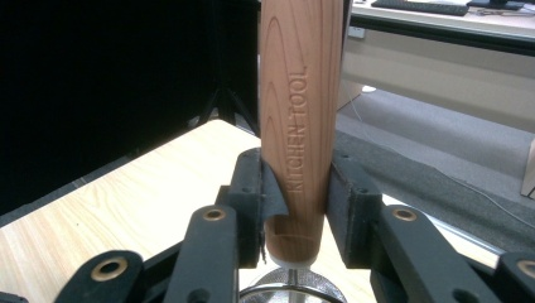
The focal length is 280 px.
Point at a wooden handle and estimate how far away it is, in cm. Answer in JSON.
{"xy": [302, 22], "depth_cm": 7.4}
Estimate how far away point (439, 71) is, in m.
1.34
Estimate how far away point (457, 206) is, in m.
1.34
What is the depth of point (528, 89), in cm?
118.2
